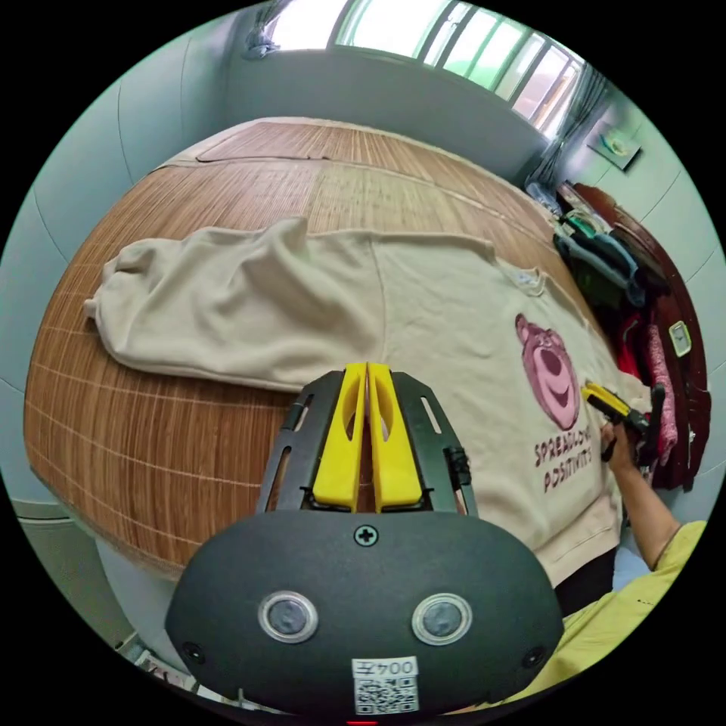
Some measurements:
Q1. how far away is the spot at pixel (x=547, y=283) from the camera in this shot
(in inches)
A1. It's about 17.0 in away.

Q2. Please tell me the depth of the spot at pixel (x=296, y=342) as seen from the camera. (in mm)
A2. About 219 mm.

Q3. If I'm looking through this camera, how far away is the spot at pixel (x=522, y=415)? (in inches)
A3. Depth: 10.3 in.

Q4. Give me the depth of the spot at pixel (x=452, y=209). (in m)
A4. Around 0.446 m.

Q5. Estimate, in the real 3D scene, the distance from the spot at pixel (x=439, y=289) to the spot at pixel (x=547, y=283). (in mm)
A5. ~425 mm

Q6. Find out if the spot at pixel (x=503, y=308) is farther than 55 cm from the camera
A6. no

